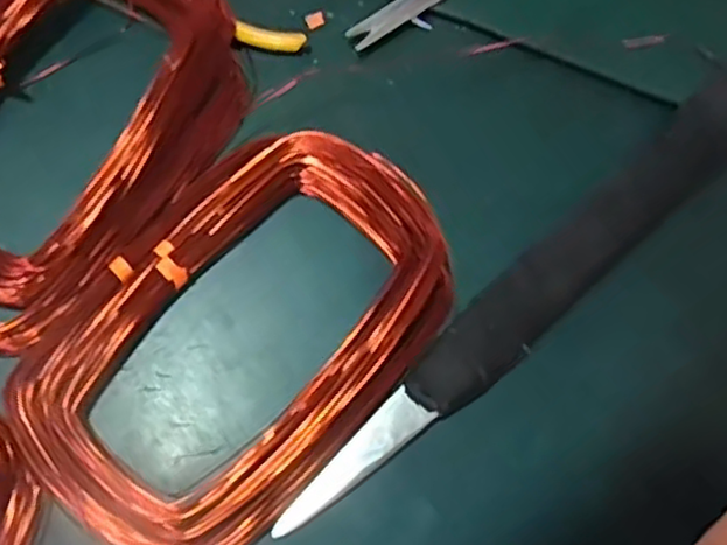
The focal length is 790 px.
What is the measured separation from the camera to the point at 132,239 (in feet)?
1.029

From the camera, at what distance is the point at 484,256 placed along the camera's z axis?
0.324m

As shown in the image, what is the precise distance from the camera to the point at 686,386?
0.324 metres

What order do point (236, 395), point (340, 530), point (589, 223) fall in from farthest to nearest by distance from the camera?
point (236, 395), point (589, 223), point (340, 530)

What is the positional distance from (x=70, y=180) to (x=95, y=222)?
1.41 inches

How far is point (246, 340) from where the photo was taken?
1.770 ft

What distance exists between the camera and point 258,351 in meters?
0.539

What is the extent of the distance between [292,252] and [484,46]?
0.223 meters

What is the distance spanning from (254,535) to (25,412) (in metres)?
0.097

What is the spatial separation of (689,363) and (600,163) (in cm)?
8.8

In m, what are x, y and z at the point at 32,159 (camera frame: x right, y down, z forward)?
(-0.144, -0.049, 0.335)

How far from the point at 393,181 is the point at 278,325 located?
243 millimetres

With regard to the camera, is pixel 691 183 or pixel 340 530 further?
pixel 691 183

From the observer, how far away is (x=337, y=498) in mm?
302

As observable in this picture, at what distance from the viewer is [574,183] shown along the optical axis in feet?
1.087

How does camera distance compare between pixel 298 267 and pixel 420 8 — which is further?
pixel 298 267

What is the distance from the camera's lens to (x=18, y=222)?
32.7 cm

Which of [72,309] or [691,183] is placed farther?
[691,183]

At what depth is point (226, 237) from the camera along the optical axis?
31.8 centimetres

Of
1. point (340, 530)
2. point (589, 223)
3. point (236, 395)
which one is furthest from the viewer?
point (236, 395)

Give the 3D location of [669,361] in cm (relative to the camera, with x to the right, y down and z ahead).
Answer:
(12.3, 3.6, 32.6)

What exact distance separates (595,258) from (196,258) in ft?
0.530

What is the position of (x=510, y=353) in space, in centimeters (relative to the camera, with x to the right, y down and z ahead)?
(5.7, 3.2, 31.2)
